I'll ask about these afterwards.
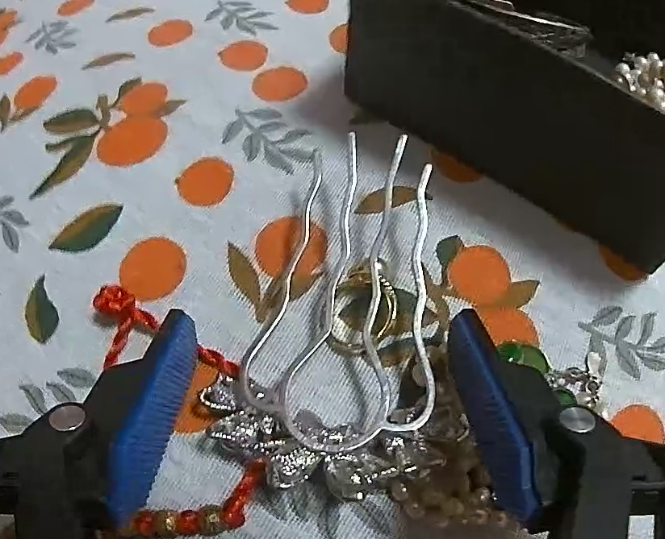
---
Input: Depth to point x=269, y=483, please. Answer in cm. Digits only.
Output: 11.5
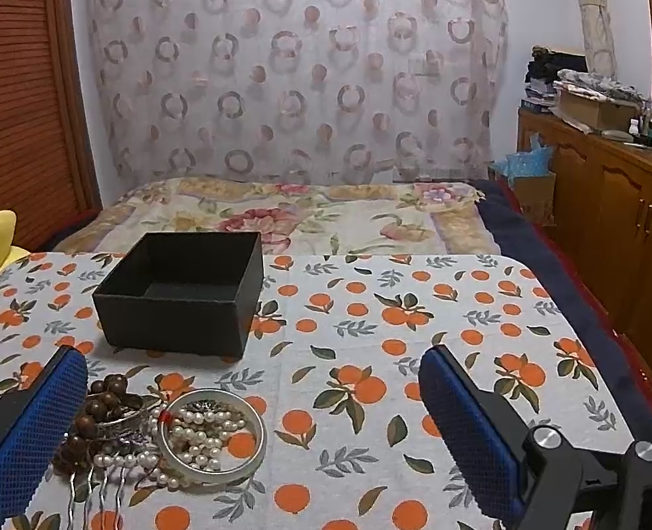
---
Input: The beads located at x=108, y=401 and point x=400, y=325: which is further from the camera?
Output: point x=400, y=325
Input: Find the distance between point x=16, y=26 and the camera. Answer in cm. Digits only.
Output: 80.8
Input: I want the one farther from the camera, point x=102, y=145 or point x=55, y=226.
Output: point x=102, y=145
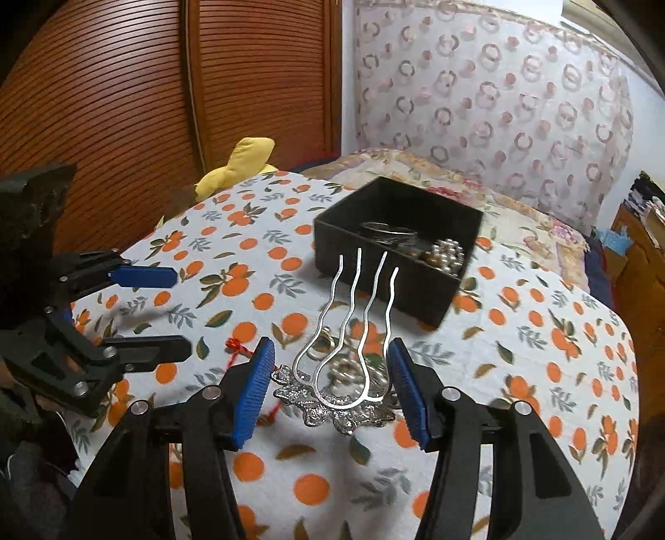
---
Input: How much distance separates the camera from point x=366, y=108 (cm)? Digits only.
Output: 183.0
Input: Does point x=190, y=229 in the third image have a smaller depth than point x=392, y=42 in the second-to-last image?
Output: Yes.
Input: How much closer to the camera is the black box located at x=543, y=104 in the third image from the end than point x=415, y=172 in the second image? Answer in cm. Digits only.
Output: 209.0
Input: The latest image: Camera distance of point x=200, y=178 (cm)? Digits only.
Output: 78.1
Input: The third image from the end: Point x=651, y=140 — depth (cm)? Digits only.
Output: 10.8
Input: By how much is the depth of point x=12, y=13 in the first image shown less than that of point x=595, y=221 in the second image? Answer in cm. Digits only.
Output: 120.8
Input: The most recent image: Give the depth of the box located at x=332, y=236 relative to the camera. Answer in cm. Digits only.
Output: 20.7
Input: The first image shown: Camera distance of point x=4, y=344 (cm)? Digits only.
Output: 12.7
